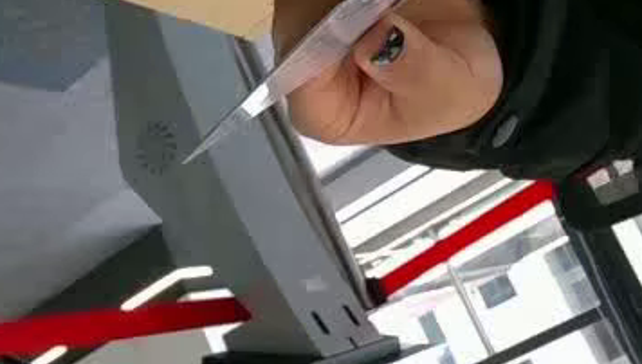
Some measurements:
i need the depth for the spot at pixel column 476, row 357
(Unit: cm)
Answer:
377.9 centimeters.
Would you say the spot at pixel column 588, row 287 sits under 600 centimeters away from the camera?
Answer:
Yes.
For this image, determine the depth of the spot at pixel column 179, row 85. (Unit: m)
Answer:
1.419 meters.
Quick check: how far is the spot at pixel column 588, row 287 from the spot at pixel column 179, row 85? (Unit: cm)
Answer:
267.3 centimeters.
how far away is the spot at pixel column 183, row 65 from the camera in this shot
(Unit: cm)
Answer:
144.8 centimeters.
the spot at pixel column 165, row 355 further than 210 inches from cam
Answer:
No.
